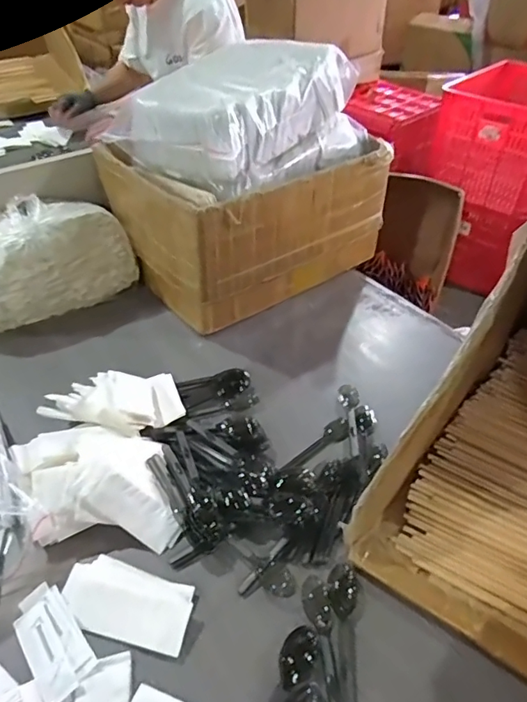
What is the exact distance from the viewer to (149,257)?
79.7cm

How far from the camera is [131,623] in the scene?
459mm

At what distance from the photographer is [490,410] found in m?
0.639

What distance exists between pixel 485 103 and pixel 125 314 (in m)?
1.453

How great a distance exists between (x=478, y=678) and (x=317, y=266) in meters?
0.602

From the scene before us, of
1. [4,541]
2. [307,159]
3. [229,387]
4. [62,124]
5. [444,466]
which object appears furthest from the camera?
[62,124]

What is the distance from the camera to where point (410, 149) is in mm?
1848

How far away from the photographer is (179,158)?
28.70 inches

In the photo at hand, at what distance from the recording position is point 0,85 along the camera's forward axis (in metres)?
1.485

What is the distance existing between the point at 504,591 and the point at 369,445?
0.201 meters

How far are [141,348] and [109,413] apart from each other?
196 millimetres

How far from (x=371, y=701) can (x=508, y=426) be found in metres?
0.355

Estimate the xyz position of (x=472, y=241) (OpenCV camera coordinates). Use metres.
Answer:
(0.755, -0.396, 1.795)

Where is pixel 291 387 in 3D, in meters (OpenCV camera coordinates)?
(0.039, 0.051, 0.694)

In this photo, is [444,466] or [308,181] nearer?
[444,466]

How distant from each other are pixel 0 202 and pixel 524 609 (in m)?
0.855

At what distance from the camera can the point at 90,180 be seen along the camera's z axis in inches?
32.65

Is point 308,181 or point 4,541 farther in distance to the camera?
point 308,181

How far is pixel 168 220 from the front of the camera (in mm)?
679

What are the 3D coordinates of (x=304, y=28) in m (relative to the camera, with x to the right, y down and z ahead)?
(0.140, -1.112, 1.716)

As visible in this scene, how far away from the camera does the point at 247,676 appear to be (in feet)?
1.446

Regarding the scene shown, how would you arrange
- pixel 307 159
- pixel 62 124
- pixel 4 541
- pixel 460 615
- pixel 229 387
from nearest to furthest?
pixel 460 615
pixel 4 541
pixel 229 387
pixel 307 159
pixel 62 124
